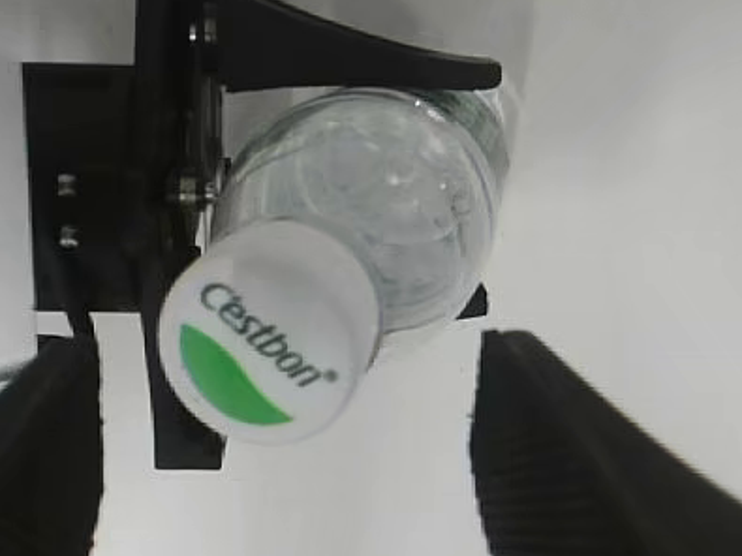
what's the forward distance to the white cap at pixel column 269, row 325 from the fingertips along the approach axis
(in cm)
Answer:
Roughly 0.9 centimeters.
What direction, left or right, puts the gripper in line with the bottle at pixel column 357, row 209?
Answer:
Going by the photo, right.
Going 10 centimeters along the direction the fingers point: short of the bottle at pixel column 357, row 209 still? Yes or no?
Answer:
No
